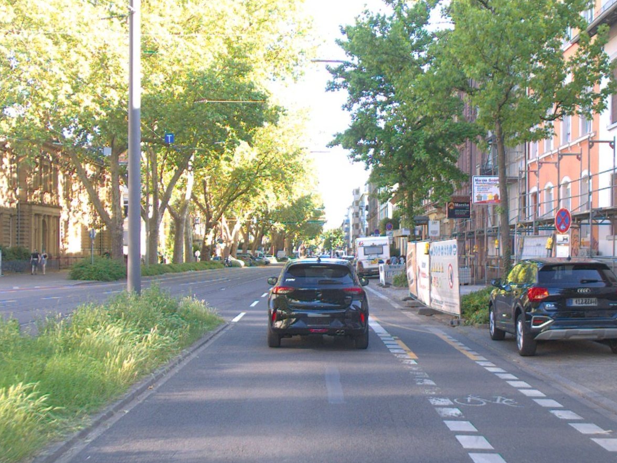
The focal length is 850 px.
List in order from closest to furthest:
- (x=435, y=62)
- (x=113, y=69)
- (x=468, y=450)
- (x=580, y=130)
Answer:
(x=468, y=450), (x=435, y=62), (x=580, y=130), (x=113, y=69)

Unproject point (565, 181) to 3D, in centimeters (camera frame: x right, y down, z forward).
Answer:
(929, -173, 3032)

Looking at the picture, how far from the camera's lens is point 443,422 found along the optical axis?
7979mm

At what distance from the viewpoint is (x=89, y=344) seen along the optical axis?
1029 cm

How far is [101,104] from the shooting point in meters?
49.9

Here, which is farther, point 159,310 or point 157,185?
point 157,185

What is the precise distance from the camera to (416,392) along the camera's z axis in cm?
965

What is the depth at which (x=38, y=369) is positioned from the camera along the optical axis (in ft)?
27.7

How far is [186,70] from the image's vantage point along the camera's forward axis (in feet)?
168

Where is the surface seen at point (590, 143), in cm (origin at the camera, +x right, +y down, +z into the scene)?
(802, -240, 2387)

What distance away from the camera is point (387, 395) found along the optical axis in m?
9.42

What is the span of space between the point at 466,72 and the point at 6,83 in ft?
112

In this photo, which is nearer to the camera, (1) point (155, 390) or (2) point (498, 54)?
(1) point (155, 390)

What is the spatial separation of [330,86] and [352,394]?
1279 inches

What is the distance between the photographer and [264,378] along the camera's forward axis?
10.5 metres

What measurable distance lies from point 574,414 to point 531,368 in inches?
157

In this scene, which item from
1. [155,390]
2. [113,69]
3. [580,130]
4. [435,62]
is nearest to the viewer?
[155,390]

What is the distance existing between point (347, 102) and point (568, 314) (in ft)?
93.3

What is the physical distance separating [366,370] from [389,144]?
89.9 ft

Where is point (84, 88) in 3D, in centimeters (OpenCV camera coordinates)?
(-1268, -770, 4857)

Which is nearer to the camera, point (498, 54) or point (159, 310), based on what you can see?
point (159, 310)

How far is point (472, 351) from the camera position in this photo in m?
14.1

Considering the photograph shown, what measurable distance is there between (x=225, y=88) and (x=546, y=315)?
39.0 meters
